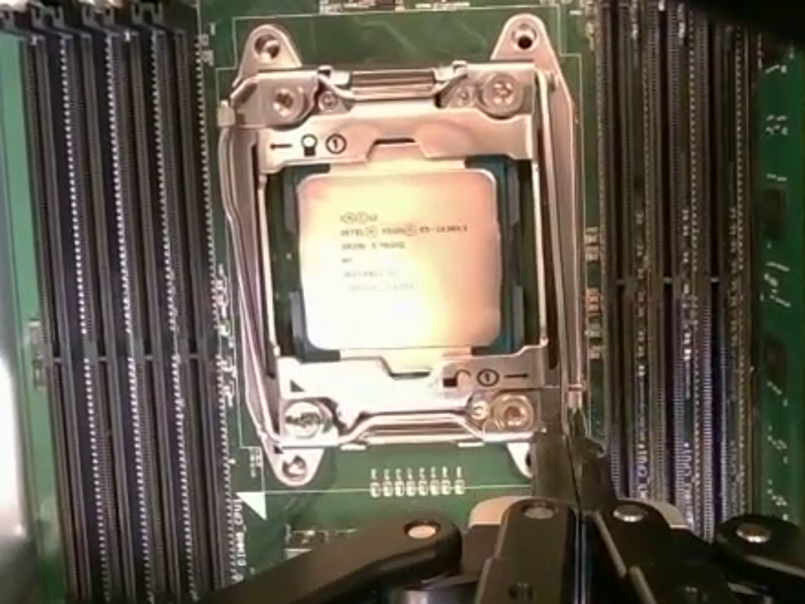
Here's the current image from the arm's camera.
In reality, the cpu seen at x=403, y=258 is 4 centimeters wide.
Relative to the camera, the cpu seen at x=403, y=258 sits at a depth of 15 centimeters.
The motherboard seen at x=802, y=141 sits 13 centimeters from the camera.
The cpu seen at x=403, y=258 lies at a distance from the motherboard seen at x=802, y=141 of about 8 centimeters.
